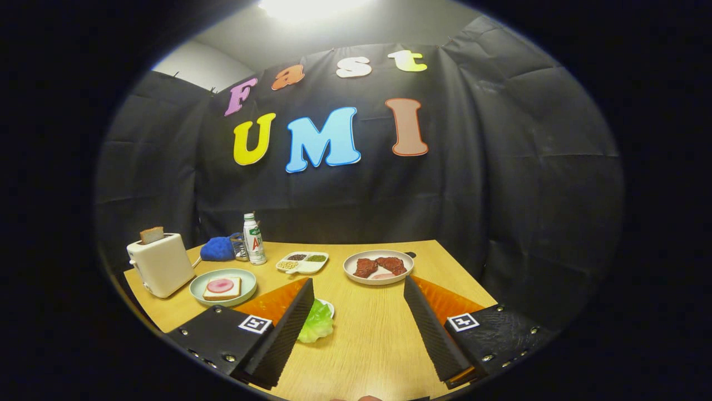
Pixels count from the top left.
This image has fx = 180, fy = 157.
The spot at pixel 272,115 is farther from the camera than the spot at pixel 483,294 by 41.0 centimetres.
From where the picture was taken, the spot at pixel 458,160 is about 54.3 centimetres away.
The estimated depth of the spot at pixel 316,175 from the camera is 62.7 centimetres.
Depth comparison of the spot at pixel 354,216 and the spot at pixel 219,134: the farther is the spot at pixel 219,134.
The z-distance from the camera to the spot at pixel 467,117 is 47.1 centimetres.
The distance of the spot at pixel 354,216 from the spot at pixel 219,134 is about 96.0 centimetres.
